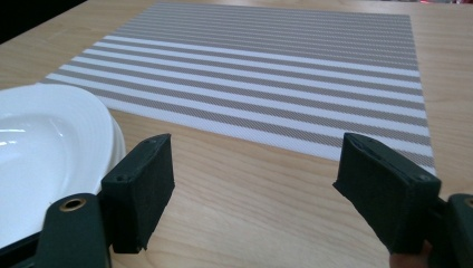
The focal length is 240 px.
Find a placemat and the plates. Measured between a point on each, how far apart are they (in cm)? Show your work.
Placemat: pixel (268, 72), depth ≈ 29.1 cm
Plates: pixel (50, 139), depth ≈ 20.2 cm
Gap in the image plane ≈ 20.9 cm
Depth gap = 29.1 - 20.2 = 8.9 cm
Straight-line distance = sqrt(gap in the image plane^2 + depth gap^2) = sqrt(20.9^2 + 8.9^2) = 22.7 cm
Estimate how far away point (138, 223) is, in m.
0.07
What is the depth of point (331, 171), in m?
0.20
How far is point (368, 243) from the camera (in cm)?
15.8
